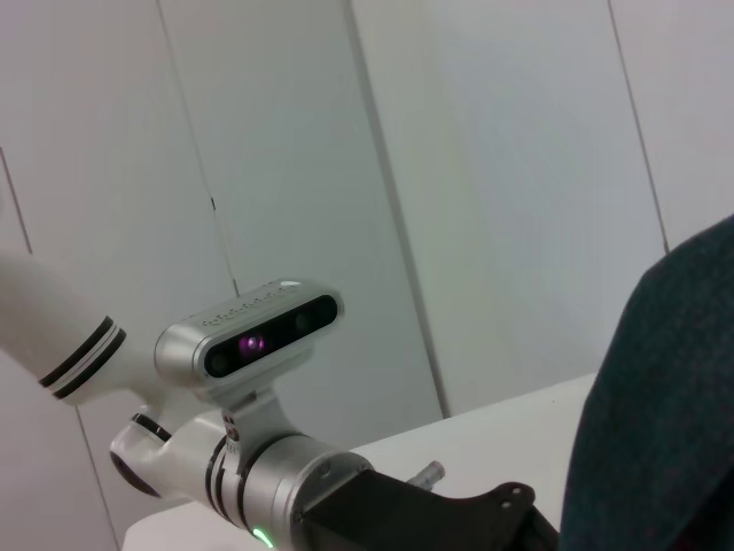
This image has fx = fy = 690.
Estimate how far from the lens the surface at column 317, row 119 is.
129.8 centimeters

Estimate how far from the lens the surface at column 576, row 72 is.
70.4 centimeters

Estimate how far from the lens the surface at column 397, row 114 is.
120.1 centimeters

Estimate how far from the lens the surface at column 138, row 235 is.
123.5 centimeters

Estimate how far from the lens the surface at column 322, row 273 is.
130.7 centimeters

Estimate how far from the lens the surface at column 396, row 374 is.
134.2 centimeters

